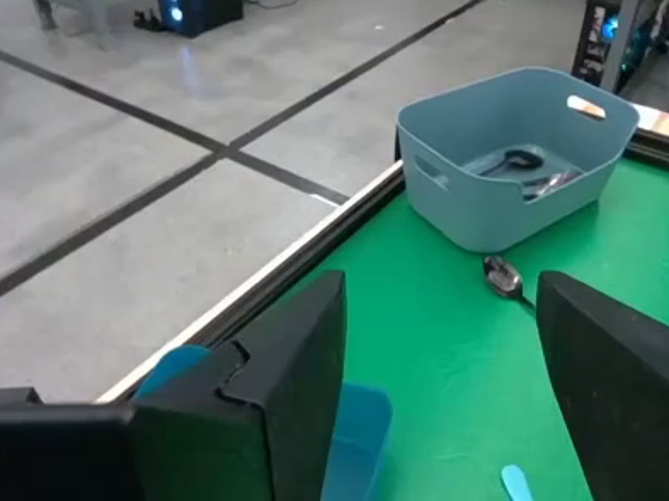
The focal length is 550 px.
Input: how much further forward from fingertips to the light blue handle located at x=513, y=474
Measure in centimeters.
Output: 22.6 centimeters ahead.
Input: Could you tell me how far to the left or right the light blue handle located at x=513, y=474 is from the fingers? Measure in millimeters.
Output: 81 millimeters right, approximately.
